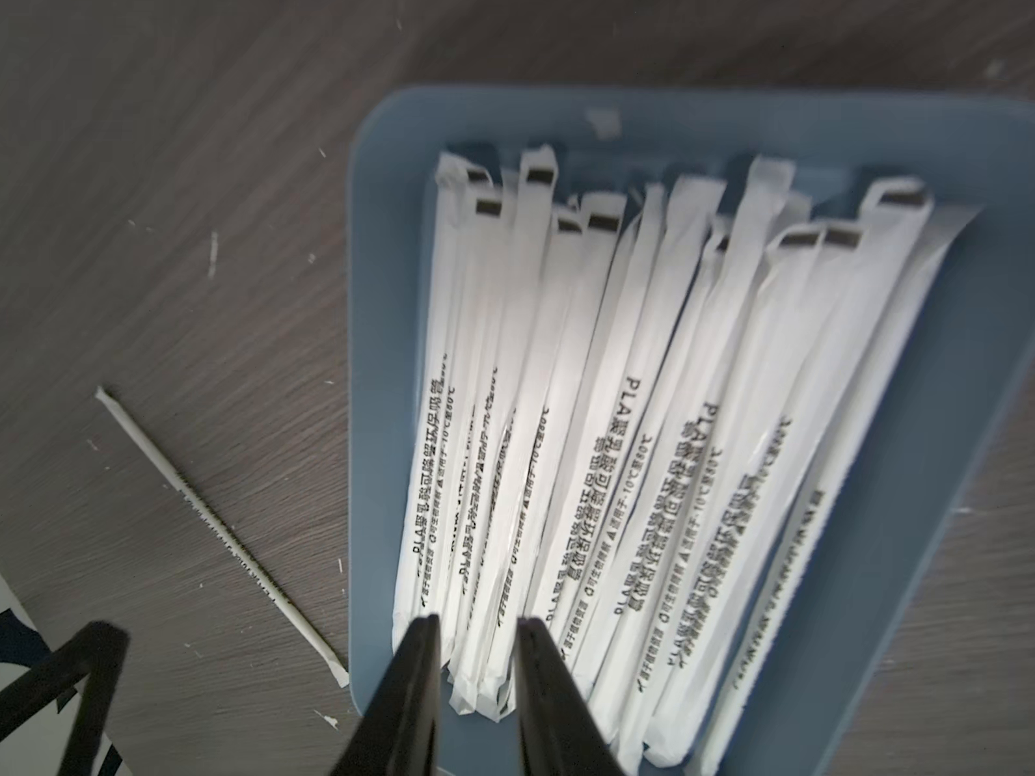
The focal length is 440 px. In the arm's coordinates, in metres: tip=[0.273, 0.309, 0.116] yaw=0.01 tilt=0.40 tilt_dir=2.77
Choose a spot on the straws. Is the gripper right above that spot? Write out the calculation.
Straws: at (661, 434)
Going straight down, the gripper lands at: (578, 450)
Offset right in the image ≈ 0.030 m
Offset up in the image ≈ 0.011 m
Image right, in the arm's axes = (cos(yaw), sin(yaw)) = (cos(0.01), sin(0.01)) = (1.000, 0.010)
Image up, in the arm's axes = (-sin(yaw), cos(yaw)) = (-0.010, 1.000)
Move = offset right · image right + offset up · image up = 0.030 · (1.000, 0.010) + 0.011 · (-0.010, 1.000) = (0.030, 0.011) m
Goal = tip + move = (0.273, 0.309) + (0.030, 0.011) = (0.303, 0.320) m
Distance to move = √(0.030² + 0.011²) = 0.032 m
Lined up (within 0.02 m)? 0.032 ≥ 0.02, so no
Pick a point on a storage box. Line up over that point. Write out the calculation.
Storage box: at (384, 333)
Going straight down, the gripper lands at: (578, 450)
Offset right in the image ≈ -0.073 m
Offset up in the image ≈ 0.044 m
Image right, in the arm's axes = (cos(yaw), sin(yaw)) = (cos(0.01), sin(0.01)) = (1.000, 0.010)
Image up, in the arm's axes = (-sin(yaw), cos(yaw)) = (-0.010, 1.000)
Move = offset right · image right + offset up · image up = -0.073 · (1.000, 0.010) + 0.044 · (-0.010, 1.000) = (-0.073, 0.043) m
Goal = tip + move = (0.273, 0.309) + (-0.073, 0.043) = (0.200, 0.352) m
Distance to move = √((-0.073)² + 0.043²) = 0.085 m
Lined up before moving (within 0.02 m)? 0.085 ≥ 0.02, so no
